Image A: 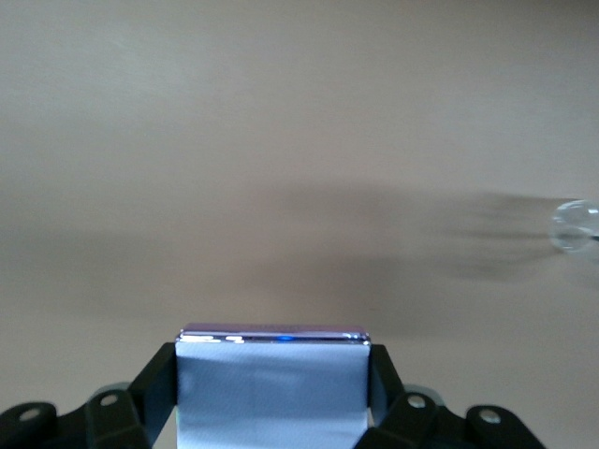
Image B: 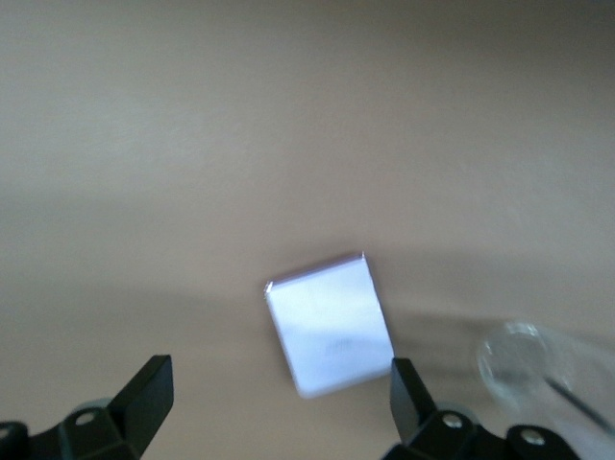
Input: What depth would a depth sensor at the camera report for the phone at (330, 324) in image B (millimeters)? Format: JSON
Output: {"estimate_mm": 270}
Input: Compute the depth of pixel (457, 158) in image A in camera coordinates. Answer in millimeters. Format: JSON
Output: {"estimate_mm": 385}
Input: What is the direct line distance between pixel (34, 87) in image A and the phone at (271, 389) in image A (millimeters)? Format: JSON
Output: {"estimate_mm": 370}
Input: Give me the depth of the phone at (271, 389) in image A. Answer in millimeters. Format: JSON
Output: {"estimate_mm": 137}
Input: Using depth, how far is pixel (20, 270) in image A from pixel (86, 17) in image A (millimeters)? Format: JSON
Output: {"estimate_mm": 265}
